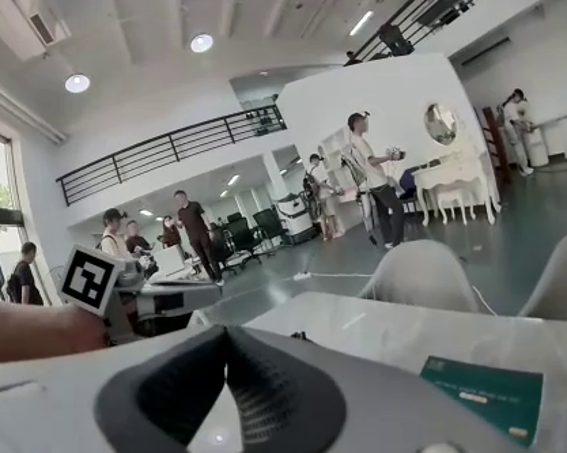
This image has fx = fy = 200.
Question: Find the real distance, not the image one, between the point at (177, 263) and the point at (167, 125). [feet]
Answer: 14

Question: Find the real distance, not the image one, between the point at (82, 151) and the point at (234, 162). [feet]
Answer: 13

Question: Find the real distance, not the image one, between the point at (238, 231) and the point at (380, 252). [feet]
Answer: 10

Question: The point at (57, 189) and the point at (177, 263): which of them is farther from the lens?
Answer: point at (57, 189)

Question: does the point at (167, 125) sit further than 8 ft away from the lens
Answer: Yes.

Question: From the camera's point of view, is the point at (238, 231) or the point at (380, 252) farther away?
Answer: point at (238, 231)

